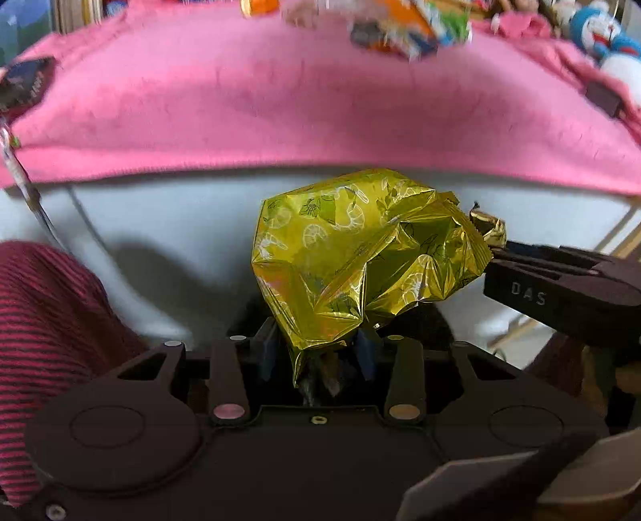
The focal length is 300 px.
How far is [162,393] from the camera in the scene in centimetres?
6.0

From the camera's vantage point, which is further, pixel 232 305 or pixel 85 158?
pixel 232 305

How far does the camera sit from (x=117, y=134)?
0.626 ft

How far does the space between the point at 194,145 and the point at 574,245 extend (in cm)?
61.2

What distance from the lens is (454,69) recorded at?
20.0cm

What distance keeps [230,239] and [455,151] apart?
0.284m

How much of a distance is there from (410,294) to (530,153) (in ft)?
0.702

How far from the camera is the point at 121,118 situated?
0.180 m

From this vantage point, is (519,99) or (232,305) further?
(232,305)

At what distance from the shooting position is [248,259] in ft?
1.359

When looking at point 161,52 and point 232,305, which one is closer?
point 161,52

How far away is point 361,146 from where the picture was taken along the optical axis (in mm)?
221

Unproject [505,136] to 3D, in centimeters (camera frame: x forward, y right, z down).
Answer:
(20.8, 16.2, -10.0)

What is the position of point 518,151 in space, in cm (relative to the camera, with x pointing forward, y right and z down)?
(21.6, 18.1, -9.2)

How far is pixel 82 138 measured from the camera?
18.5 cm

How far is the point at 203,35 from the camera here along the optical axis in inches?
9.82

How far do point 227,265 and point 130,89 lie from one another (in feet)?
0.952
